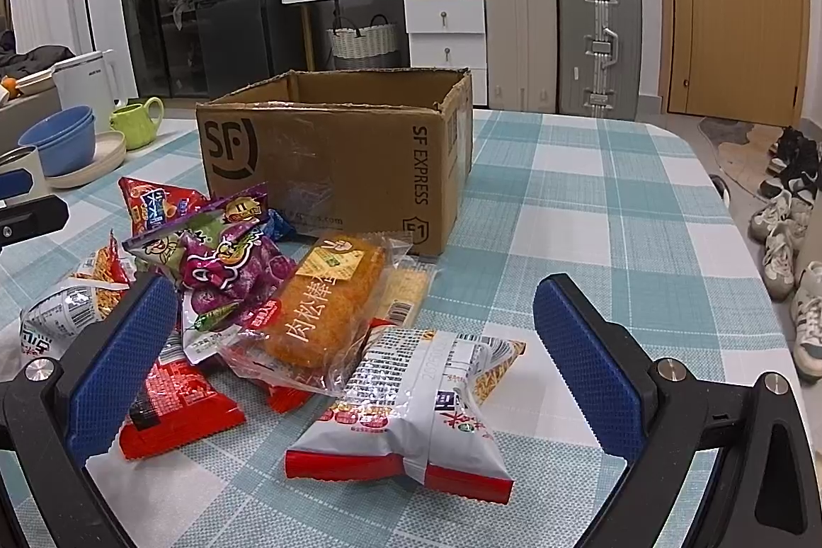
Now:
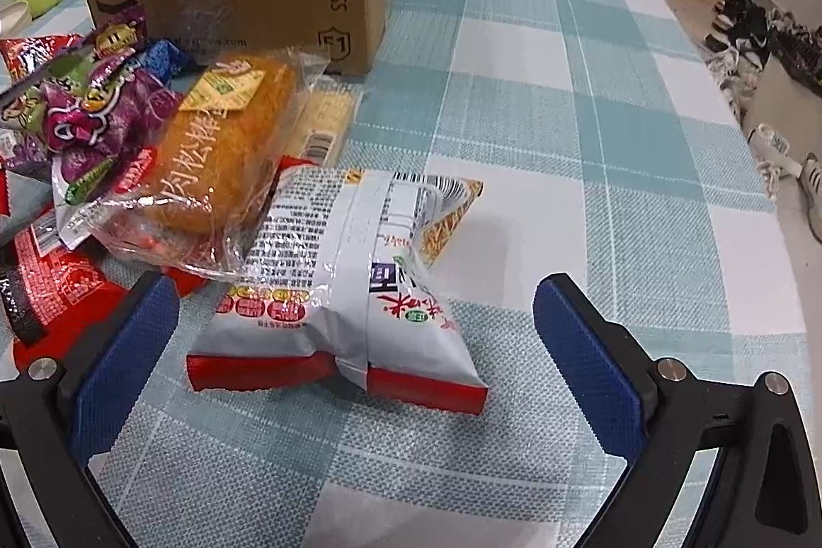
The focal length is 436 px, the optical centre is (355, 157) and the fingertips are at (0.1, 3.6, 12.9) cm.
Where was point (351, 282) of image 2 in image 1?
[422, 403]
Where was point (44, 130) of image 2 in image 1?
[180, 270]
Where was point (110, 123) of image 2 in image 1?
[240, 275]
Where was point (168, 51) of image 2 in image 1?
[273, 219]
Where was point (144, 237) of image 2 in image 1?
[262, 363]
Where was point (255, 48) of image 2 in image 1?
[352, 230]
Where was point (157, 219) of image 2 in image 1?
[274, 351]
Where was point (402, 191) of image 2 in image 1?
[462, 346]
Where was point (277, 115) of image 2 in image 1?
[371, 287]
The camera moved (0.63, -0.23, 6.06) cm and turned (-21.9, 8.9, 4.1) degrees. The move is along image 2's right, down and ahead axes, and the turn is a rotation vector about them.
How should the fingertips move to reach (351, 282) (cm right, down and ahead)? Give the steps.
Same point in image 1: (422, 403)
Lens distortion: too large to triangulate
Depth by eye: about 11.6 cm
Right of the camera = (x - centre x) * depth / focal length = (351 - 355) * 11.6 / 436 = -0.1 cm
Down from the camera = (y - centre y) * depth / focal length = (282 - 157) * 11.6 / 436 = 3.3 cm
From the fingertips = (right, down, depth) - fingertips = (-0.1, 3.3, 11.6) - (0.1, 3.6, 12.9) = (-0.2, -0.3, -1.3) cm
Between the fingers? yes
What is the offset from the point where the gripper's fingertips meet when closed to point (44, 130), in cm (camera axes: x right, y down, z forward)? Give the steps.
Same point in image 1: (180, 270)
Lens distortion: too large to triangulate
Depth by eye: about 15.6 cm
Right of the camera: about -13.8 cm
Down from the camera: about -1.2 cm
From the fingertips = (right, down, depth) - fingertips = (-13.8, -1.2, 15.6) - (0.1, 3.6, 12.9) = (-13.9, -4.8, 2.7) cm
Between the fingers? no
